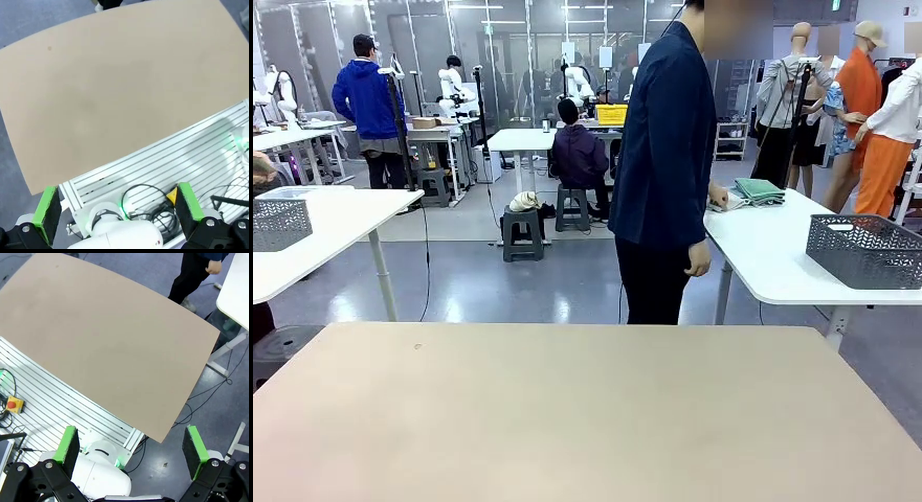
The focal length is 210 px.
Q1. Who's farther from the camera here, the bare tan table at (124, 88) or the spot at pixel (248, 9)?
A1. the spot at pixel (248, 9)

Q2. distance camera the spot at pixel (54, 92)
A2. about 729 mm

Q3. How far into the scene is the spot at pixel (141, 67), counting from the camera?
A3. about 792 mm

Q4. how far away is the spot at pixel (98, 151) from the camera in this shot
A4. about 713 mm

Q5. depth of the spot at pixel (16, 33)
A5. about 1674 mm

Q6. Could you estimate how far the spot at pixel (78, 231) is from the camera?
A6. about 1329 mm

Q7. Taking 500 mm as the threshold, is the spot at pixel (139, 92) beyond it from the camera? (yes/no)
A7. yes

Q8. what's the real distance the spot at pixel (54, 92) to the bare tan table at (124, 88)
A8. about 257 mm

